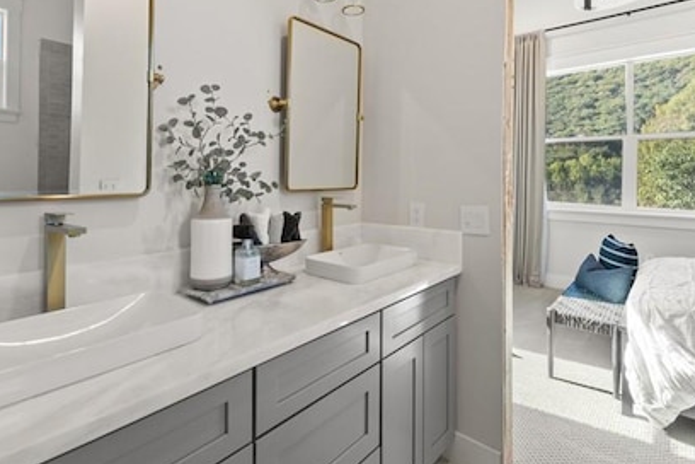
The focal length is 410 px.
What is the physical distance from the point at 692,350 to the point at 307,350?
1.91 metres

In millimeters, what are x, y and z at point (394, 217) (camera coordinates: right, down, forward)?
(228, -87, 2015)

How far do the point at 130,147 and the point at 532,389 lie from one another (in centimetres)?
241

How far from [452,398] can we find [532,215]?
2469 mm

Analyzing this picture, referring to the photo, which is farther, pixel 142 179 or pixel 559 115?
pixel 559 115

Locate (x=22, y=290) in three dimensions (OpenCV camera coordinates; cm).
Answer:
(-81, 14, 102)

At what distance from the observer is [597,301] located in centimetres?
255

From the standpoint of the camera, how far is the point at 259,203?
63.7 inches

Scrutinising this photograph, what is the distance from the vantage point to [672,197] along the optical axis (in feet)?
11.5

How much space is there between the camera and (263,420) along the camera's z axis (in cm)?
100

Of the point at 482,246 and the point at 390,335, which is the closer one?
the point at 390,335

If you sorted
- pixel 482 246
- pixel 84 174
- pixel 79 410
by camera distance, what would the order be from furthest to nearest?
pixel 482 246 > pixel 84 174 > pixel 79 410

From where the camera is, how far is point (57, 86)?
1022 mm

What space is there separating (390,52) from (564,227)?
2.81 metres

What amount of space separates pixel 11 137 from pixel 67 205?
0.22 metres

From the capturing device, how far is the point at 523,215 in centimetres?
384

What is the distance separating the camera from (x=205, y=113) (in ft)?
4.52

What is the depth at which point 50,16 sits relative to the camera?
987mm

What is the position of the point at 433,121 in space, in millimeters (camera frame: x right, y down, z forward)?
(392, -514, 1817)

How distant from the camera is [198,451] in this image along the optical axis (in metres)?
0.88

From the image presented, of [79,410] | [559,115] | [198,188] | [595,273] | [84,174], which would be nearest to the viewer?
[79,410]

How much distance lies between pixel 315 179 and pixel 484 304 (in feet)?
2.95
